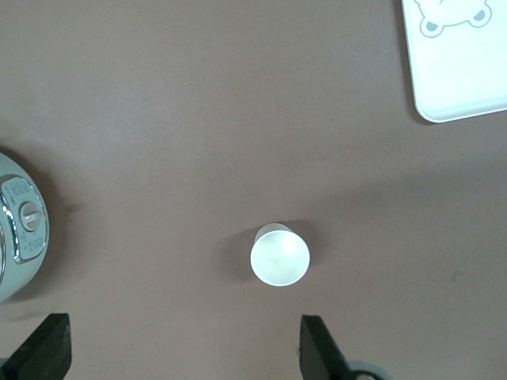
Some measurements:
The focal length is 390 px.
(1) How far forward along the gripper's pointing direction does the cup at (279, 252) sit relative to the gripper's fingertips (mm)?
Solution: approximately 347mm
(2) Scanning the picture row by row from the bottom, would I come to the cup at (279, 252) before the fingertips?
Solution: no
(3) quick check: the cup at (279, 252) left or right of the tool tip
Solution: right
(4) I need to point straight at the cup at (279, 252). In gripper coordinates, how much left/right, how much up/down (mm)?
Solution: 101mm right and 52mm down
